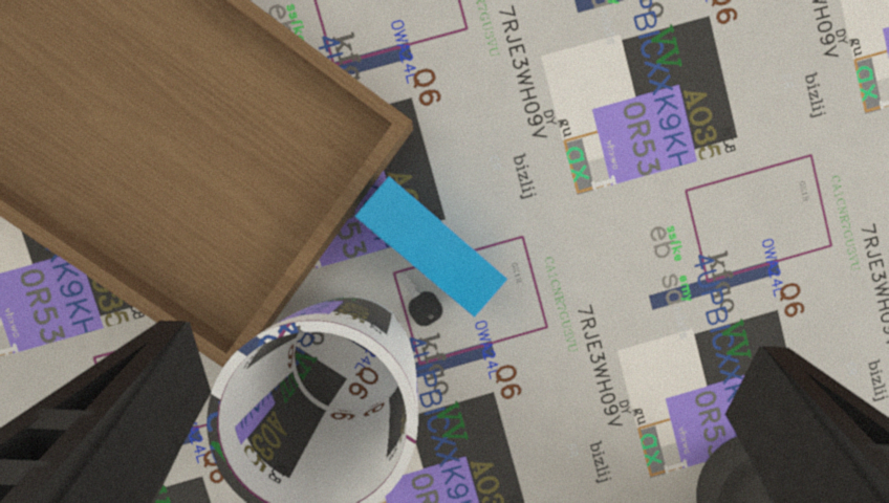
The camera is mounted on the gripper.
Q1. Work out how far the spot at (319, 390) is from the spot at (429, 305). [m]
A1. 0.09

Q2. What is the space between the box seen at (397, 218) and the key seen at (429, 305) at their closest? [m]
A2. 0.01

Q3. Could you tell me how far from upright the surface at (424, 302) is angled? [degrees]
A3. 90

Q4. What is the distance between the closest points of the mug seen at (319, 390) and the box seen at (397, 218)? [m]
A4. 0.03

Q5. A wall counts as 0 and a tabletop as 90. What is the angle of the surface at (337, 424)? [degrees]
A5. 5

